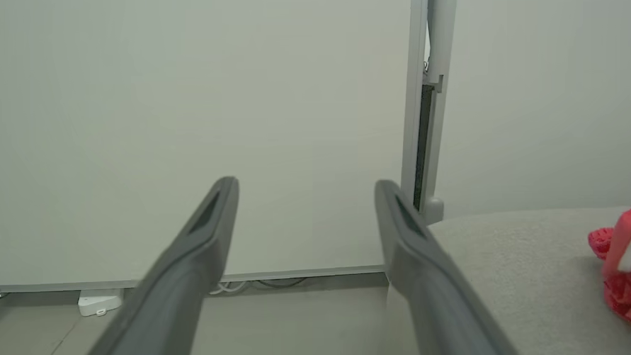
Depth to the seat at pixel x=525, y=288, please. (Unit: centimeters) 33.2
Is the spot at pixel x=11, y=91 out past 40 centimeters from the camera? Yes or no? Yes
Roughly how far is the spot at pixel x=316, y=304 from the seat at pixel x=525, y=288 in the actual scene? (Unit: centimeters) 56.8
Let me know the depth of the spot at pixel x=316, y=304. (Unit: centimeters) 82.8
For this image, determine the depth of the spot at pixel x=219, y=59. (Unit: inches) 24.4
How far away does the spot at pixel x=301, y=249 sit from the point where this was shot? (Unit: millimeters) 795
